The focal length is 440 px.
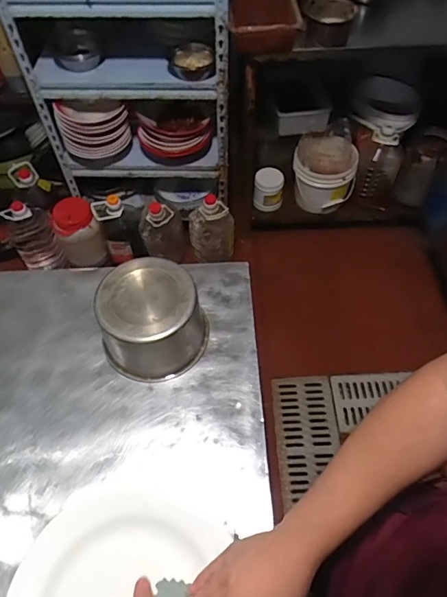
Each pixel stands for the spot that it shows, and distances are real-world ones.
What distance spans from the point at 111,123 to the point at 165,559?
1.328m

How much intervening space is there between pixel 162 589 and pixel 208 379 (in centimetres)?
28.3

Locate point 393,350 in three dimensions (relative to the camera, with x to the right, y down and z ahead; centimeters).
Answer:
(77.6, 23.7, 199.9)

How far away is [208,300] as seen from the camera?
2.549 ft

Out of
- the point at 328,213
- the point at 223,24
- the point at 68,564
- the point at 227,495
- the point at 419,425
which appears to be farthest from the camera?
the point at 328,213

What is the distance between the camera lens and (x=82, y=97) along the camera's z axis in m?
1.359

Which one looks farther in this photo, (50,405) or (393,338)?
(393,338)

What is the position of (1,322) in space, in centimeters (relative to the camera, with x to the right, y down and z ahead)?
(-37.9, 4.1, 74.4)

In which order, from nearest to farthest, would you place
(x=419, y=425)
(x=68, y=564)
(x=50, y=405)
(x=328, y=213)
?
(x=419, y=425) → (x=68, y=564) → (x=50, y=405) → (x=328, y=213)

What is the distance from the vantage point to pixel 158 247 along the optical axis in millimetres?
1702

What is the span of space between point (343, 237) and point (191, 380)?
56.16 inches

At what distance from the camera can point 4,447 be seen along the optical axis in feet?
2.130

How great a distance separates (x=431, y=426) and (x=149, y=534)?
366mm

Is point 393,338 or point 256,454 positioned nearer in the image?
point 256,454

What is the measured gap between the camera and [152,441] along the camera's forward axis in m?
0.643

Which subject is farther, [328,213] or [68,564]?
[328,213]

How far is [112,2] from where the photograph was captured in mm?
1146

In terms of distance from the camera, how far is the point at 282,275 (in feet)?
6.717

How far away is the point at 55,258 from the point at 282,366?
1.140 metres

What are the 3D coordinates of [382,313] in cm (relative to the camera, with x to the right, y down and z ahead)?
(72.1, 6.7, 198.5)

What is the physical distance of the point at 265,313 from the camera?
2.092 m

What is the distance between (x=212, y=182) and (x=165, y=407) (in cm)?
123.5

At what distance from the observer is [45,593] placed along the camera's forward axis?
1.695 ft
